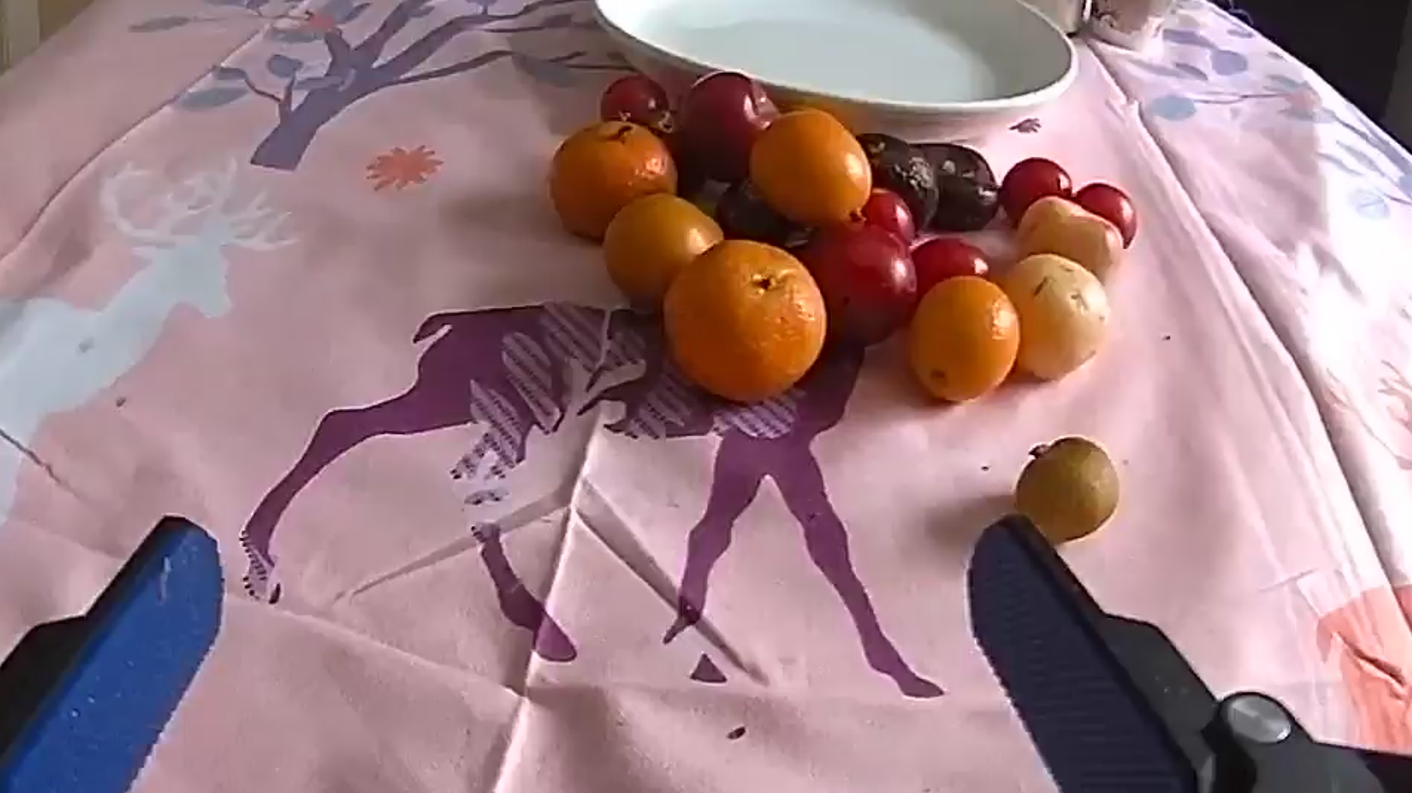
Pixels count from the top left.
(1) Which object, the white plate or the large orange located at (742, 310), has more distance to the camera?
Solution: The white plate lies farther out.
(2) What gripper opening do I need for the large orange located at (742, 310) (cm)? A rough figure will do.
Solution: I'd put it at 5 centimetres.
